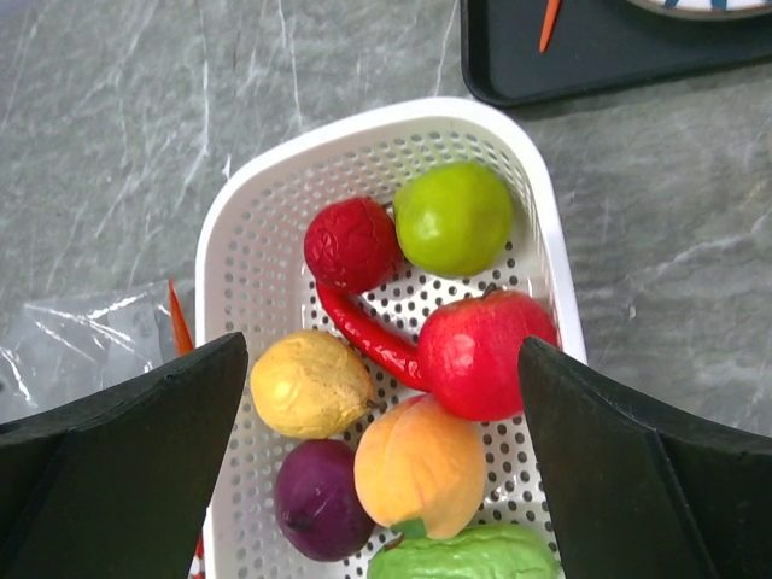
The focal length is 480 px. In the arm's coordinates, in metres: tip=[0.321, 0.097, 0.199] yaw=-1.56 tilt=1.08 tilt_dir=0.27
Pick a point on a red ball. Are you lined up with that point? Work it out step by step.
Red ball: pixel (352, 252)
Going straight down, the gripper lands at: (480, 350)
Offset right in the image ≈ -0.084 m
Offset up in the image ≈ 0.062 m
Image right, in the arm's axes = (cos(yaw), sin(yaw)) = (cos(-1.56), sin(-1.56)) = (0.011, -1.000)
Image up, in the arm's axes = (-sin(yaw), cos(yaw)) = (1.000, 0.011)
Move = offset right · image right + offset up · image up = -0.084 · (0.011, -1.000) + 0.062 · (1.000, 0.011) = (0.061, 0.085) m
New position = tip + move = (0.321, 0.097) + (0.061, 0.085) = (0.382, 0.182) m
Distance to move = √(0.061² + 0.085²) = 0.105 m
Lined up (within 0.02 m)? 0.105 ≥ 0.02, so no
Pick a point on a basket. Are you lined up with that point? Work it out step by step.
Basket: pixel (253, 278)
Going straight down, the gripper lands at: (480, 350)
Offset right in the image ≈ -0.181 m
Offset up in the image ≈ 0.055 m
Image right, in the arm's axes = (cos(yaw), sin(yaw)) = (cos(-1.56), sin(-1.56)) = (0.011, -1.000)
Image up, in the arm's axes = (-sin(yaw), cos(yaw)) = (1.000, 0.011)
Move = offset right · image right + offset up · image up = -0.181 · (0.011, -1.000) + 0.055 · (1.000, 0.011) = (0.053, 0.182) m
New position = tip + move = (0.321, 0.097) + (0.053, 0.182) = (0.374, 0.279) m
Distance to move = √(0.053² + 0.182²) = 0.190 m
Lined up (within 0.02 m)? 0.190 ≥ 0.02, so no
